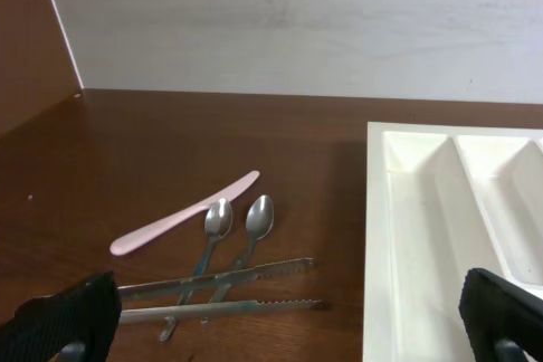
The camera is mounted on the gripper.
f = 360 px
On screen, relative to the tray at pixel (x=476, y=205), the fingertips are lower.
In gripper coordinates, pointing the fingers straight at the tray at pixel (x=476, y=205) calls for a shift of 6.1 in right and 3.7 in down.
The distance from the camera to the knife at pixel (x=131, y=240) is 13.6 in.
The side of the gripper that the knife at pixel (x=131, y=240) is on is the left.
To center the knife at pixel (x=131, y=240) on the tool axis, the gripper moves 6.1 in left and 5.8 in down.
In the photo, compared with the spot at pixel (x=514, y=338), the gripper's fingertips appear higher.
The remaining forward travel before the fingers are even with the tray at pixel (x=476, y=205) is 7.4 in.
